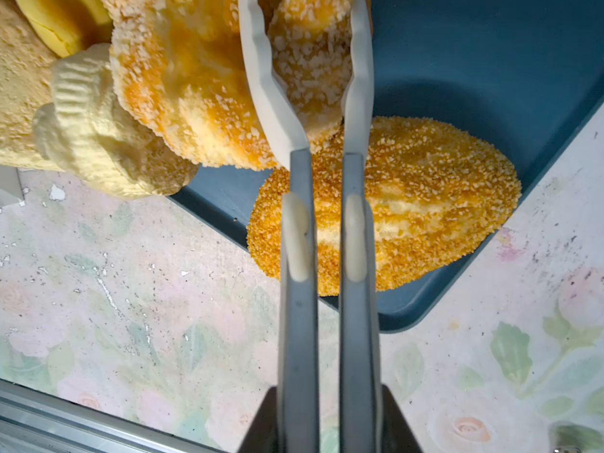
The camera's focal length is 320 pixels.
Operator: Distance of the point at column 48, row 374 from the lens? Round it. Write numbers in words.
Robot: thirty-eight centimetres
Operator: Distance of the point at column 266, row 279 from the lens? Round it. Write numbers in words.
Robot: twenty-seven centimetres
Operator: Distance of the point at column 579, row 253 from the lens? Round it. Write numbers in words.
Robot: twenty-one centimetres
Operator: Distance of the point at column 190, row 355 from the lens? Round it. Write numbers in words.
Robot: thirty-two centimetres
